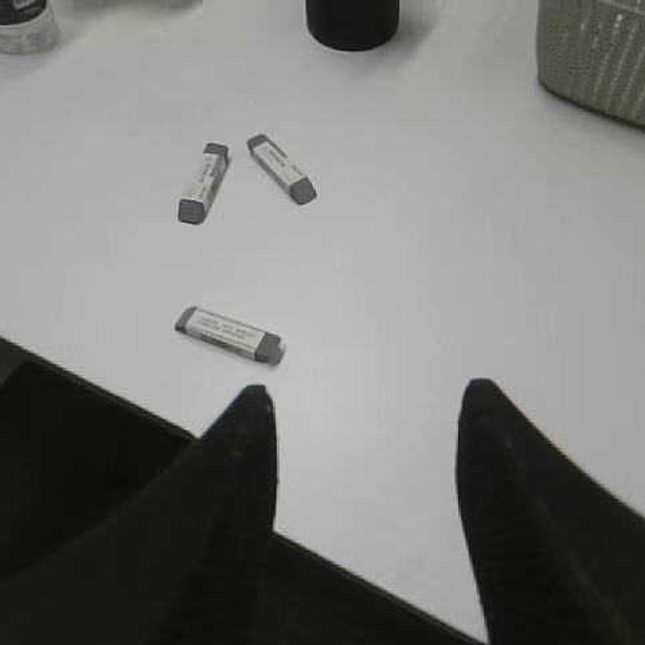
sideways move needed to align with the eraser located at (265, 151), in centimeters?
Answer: Approximately 6cm left.
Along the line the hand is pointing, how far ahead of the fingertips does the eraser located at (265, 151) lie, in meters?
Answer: Around 0.34m forward.
